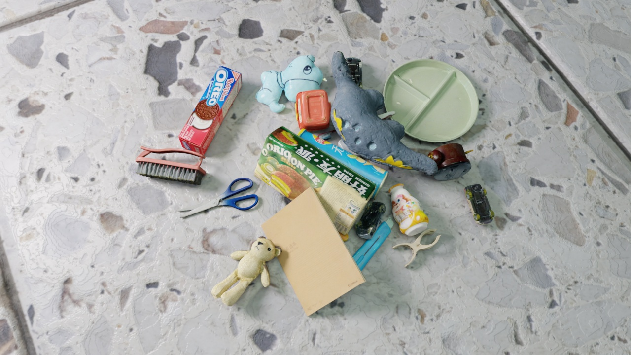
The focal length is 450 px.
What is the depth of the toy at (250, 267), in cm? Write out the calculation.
Opposite edges: (266, 237), (229, 306)
True span across the line of sight: about 15.2 cm
Span in the image = sqrt((266 - 229)^2 + (306 - 237)^2) = 78 px
Depth = focal length * true span / span in the image = 450 * 15.2 / 78 = 87.7 cm
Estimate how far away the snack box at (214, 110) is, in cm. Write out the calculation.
Opposite edges: (232, 70), (188, 150)
True span across the line of sight: about 20.7 cm
Span in the image = sqrt((232 - 188)^2 + (150 - 70)^2) = 91 px
Depth = focal length * true span / span in the image = 450 * 20.7 / 91 = 102.4 cm
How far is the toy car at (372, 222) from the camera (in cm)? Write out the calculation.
Opposite edges: (380, 202), (360, 237)
True span across the line of sight: about 8.7 cm
Span in the image = sqrt((380 - 360)^2 + (237 - 202)^2) = 40 px
Depth = focal length * true span / span in the image = 450 * 8.7 / 40 = 97.9 cm
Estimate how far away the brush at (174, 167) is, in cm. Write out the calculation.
Opposite edges: (135, 159), (205, 171)
True span across the line of sight: about 15.2 cm
Span in the image = sqrt((205 - 135)^2 + (171 - 159)^2) = 71 px
Depth = focal length * true span / span in the image = 450 * 15.2 / 71 = 96.3 cm
